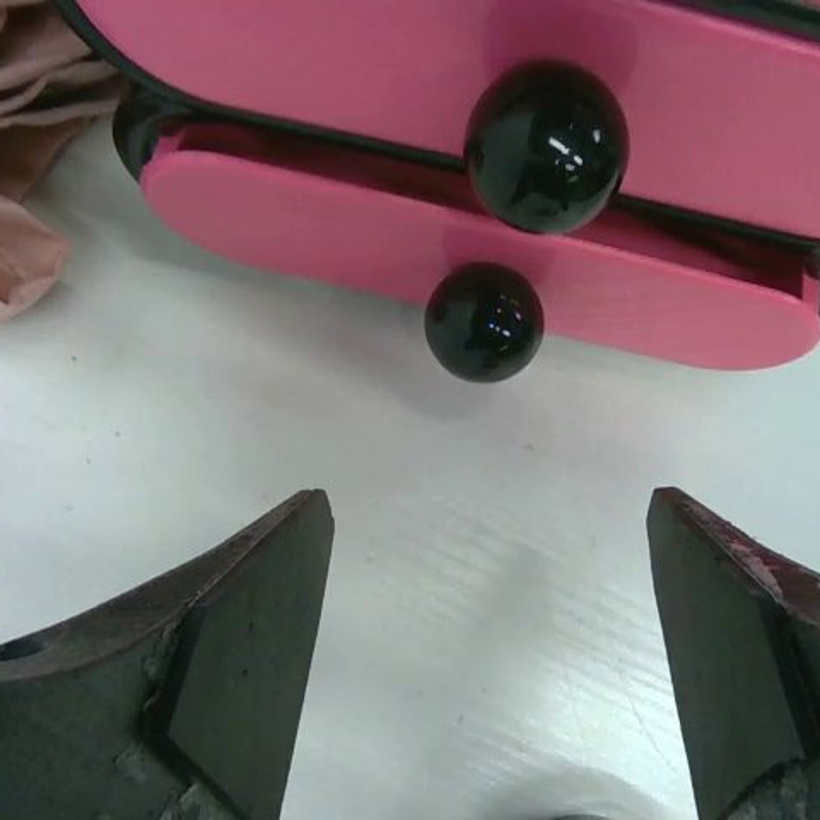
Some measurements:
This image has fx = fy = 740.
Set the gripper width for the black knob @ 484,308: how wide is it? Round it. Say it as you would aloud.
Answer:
three centimetres
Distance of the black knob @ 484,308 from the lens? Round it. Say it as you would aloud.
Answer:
eighteen centimetres
